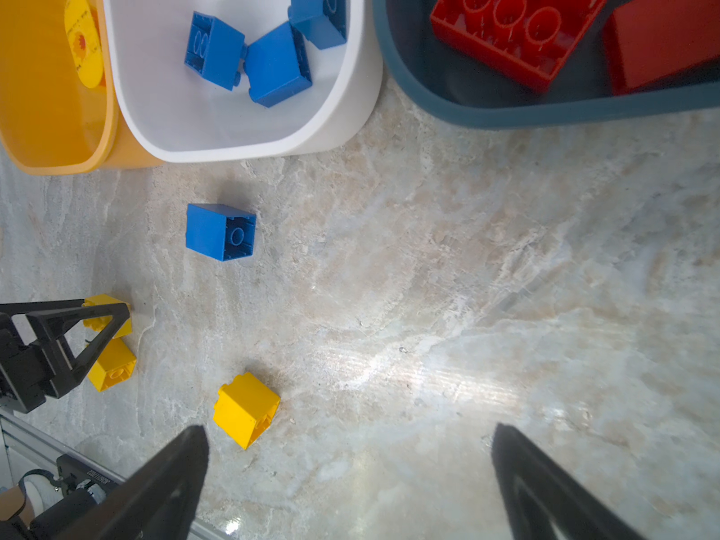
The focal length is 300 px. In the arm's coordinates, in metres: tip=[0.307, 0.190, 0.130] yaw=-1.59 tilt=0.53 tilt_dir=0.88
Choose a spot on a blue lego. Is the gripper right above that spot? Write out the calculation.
Blue lego: pixel (221, 227)
Spot straight below the gripper: (420, 326)
Offset right in the picture: about -0.135 m
Offset up in the picture: about 0.059 m
Picture right, in the arm's axes = (cos(yaw), sin(yaw)) = (cos(-1.59), sin(-1.59)) = (-0.019, -1.000)
Picture up, in the arm's axes = (-sin(yaw), cos(yaw)) = (1.000, -0.019)
Move = offset right * picture right + offset up * picture up = -0.135 * (-0.019, -1.000) + 0.059 * (1.000, -0.019) = (0.062, 0.134) m
Target = tip + move = (0.307, 0.190) + (0.062, 0.134) = (0.369, 0.324) m
Length of the move = sqrt(0.062^2 + 0.134^2) = 0.148 m
Lined up (within 0.02 m)? 0.148 >= 0.02, so no
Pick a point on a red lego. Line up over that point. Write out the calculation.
Red lego: pixel (521, 36)
Spot straight below the gripper: (420, 326)
Offset right in the picture: about 0.046 m
Offset up in the picture: about 0.142 m
Picture right, in the arm's axes = (cos(yaw), sin(yaw)) = (cos(-1.59), sin(-1.59)) = (-0.019, -1.000)
Picture up, in the arm's axes = (-sin(yaw), cos(yaw)) = (1.000, -0.019)
Move = offset right * picture right + offset up * picture up = 0.046 * (-0.019, -1.000) + 0.142 * (1.000, -0.019) = (0.141, -0.049) m
Target = tip + move = (0.307, 0.190) + (0.141, -0.049) = (0.448, 0.141) m
Length of the move = sqrt(0.141^2 + (-0.049)^2) = 0.149 m
Already lined up (within 0.02 m)? 0.149 >= 0.02, so no
